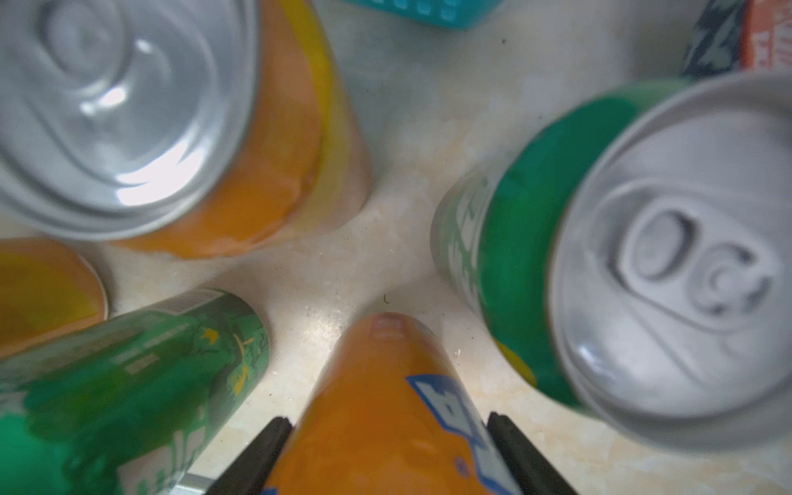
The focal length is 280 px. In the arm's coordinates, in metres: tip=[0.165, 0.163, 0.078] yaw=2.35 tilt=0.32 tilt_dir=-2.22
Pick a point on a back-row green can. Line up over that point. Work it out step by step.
Back-row green can: at (611, 248)
Where the gripper would land: (398, 337)
Gap right in the picture: about 0.034 m
Gap up in the picture: about 0.060 m
Picture right, in the arm's axes = (cos(yaw), sin(yaw)) = (cos(2.35), sin(2.35)) = (-0.703, 0.711)
Picture up, in the arm's axes = (-sin(yaw), cos(yaw)) = (-0.711, -0.703)
Move = gap right * picture right + gap up * picture up = 0.034 * (-0.703, 0.711) + 0.060 * (-0.711, -0.703) = (-0.067, -0.018) m
New position = tip + move = (0.165, 0.163) + (-0.067, -0.018) = (0.098, 0.145) m
Length of the move = sqrt((-0.067)^2 + (-0.018)^2) = 0.069 m
Lined up to begin with (within 0.02 m)? 0.069 >= 0.02, so no
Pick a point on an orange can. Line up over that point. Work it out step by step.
Orange can: at (191, 148)
Where the gripper would land: (398, 337)
Gap right in the picture: about -0.029 m
Gap up in the picture: about 0.073 m
Picture right, in the arm's axes = (cos(yaw), sin(yaw)) = (cos(2.35), sin(2.35)) = (-0.703, 0.711)
Picture up, in the arm's axes = (-sin(yaw), cos(yaw)) = (-0.711, -0.703)
Move = gap right * picture right + gap up * picture up = -0.029 * (-0.703, 0.711) + 0.073 * (-0.711, -0.703) = (-0.032, -0.072) m
New position = tip + move = (0.165, 0.163) + (-0.032, -0.072) = (0.133, 0.091) m
Length of the move = sqrt((-0.032)^2 + (-0.072)^2) = 0.079 m
Lined up to begin with (within 0.02 m)? 0.079 >= 0.02, so no
